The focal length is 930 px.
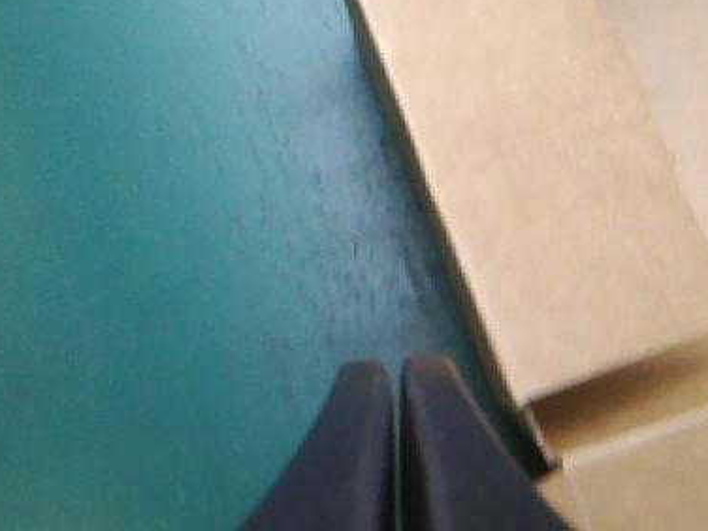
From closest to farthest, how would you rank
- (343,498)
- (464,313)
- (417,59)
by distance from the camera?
(343,498)
(417,59)
(464,313)

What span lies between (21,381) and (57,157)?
9.3 cm

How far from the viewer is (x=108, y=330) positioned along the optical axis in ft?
1.263

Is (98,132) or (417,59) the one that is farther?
(98,132)

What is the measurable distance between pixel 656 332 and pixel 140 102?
0.790ft

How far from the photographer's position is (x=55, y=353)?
385 millimetres

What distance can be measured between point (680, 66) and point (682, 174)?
4.8cm

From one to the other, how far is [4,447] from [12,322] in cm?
4.8

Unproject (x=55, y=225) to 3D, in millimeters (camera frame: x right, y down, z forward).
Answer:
(-124, -17, 394)

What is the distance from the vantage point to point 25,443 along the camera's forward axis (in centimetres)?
38.0

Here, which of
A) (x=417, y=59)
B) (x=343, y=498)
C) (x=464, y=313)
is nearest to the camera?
(x=343, y=498)

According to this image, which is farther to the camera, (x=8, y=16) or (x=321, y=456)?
(x=8, y=16)

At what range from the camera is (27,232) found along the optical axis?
0.395 meters

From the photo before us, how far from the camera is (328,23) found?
40.1cm

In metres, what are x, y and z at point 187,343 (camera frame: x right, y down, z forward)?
(-0.067, 0.031, 0.382)

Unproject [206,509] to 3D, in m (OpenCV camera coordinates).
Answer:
(-0.056, 0.093, 0.370)

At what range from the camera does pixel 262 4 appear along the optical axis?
0.405 m

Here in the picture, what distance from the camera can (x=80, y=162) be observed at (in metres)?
0.398

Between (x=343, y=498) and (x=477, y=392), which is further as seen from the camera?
(x=477, y=392)

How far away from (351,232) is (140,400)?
0.349 feet

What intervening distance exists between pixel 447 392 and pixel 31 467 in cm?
31.0

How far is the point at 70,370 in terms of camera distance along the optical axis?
1.258ft

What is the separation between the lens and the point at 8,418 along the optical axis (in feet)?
1.253
